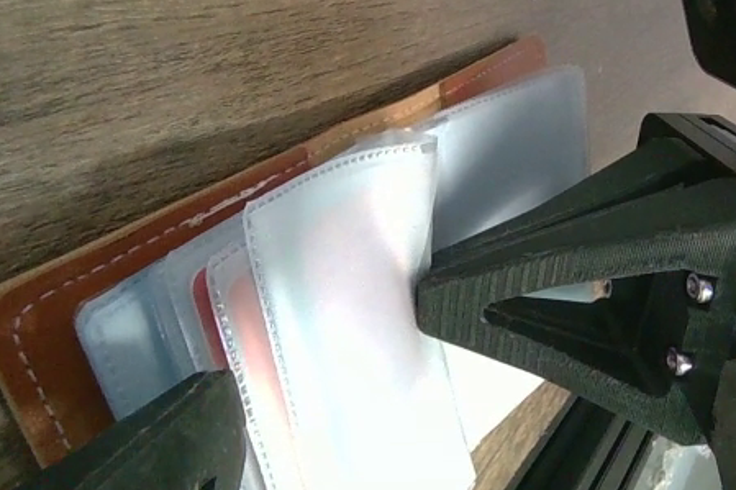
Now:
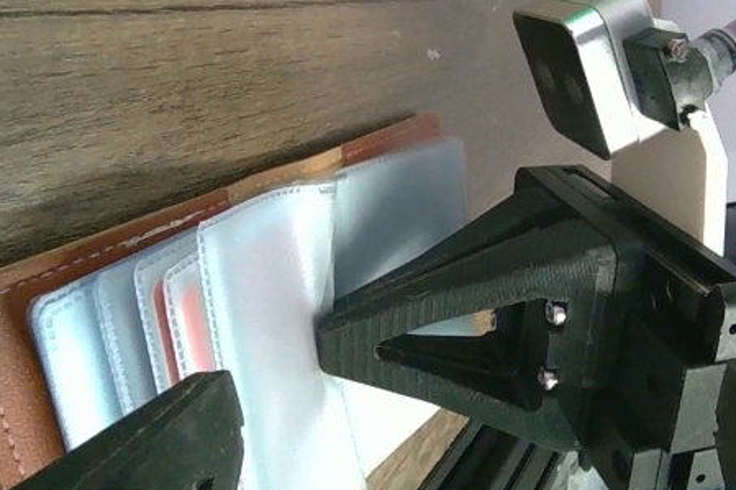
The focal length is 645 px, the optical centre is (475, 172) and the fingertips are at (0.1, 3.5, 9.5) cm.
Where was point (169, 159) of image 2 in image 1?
[231, 130]
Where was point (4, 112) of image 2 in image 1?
[18, 78]
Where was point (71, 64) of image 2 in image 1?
[103, 14]
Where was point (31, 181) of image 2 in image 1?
[60, 164]
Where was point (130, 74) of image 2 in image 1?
[179, 25]
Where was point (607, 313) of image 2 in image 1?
out of view
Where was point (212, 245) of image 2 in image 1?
[267, 227]
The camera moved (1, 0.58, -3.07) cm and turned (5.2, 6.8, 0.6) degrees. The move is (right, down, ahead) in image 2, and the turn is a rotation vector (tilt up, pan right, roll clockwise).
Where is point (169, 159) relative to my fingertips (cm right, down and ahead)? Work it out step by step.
In image 1: (231, 130)
Lens distortion: small
Without the rotation = (231, 130) rotated by (-5.2, -6.8, -0.6) degrees = (139, 191)
Disparity in y = 191 − 159 = 32 px
Pixels from centre = 191 − 172 = 19 px
Depth = (focal length × move down − pixels from centre × move ahead) / disparity = (645 × 0.58 − 19 × (-3.07)) / 32 = (374.1 − (-58.33)) / 32 = 432.43 / 32 = 13.5 cm
Right of the camera = (x − centre x) × depth / focal length = (169 − 475) × 13.5 / 645 = -6.4 cm
Down from the camera = (y − centre y) × depth / focal length = (159 − 172) × 13.5 / 645 = -0.3 cm
From the fingertips = (right, down, depth) − fingertips = (-6.4, -0.3, 13.5) − (0.1, 3.5, 9.5) = (-6.5, -3.8, 4.0) cm
Is that point where the fingertips would close? no
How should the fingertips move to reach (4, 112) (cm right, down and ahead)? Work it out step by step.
In image 1: (18, 78)
Lens distortion: small
Without the rotation = (18, 78) rotated by (-5.2, -6.8, -0.6) degrees = (-104, 137)
Disparity in x = -104 − 4 = -108 px
Pixels from centre = -104 − 475 = -579 px
Depth = (focal length × move right − pixels from centre × move ahead) / disparity = (645 × 1 − (-579) × (-3.07)) / (-108) = (645 − 1777.53) / (-108) = -1132.53 / (-108) = 10.5 cm
Right of the camera ≈ -7.8 cm
Down from the camera ≈ -1.0 cm
From the fingertips = (right, down, depth) − fingertips = (-7.8, -1.0, 10.5) − (0.1, 3.5, 9.5) = (-7.9, -4.5, 1.0) cm
Is that point where the fingertips would close? no
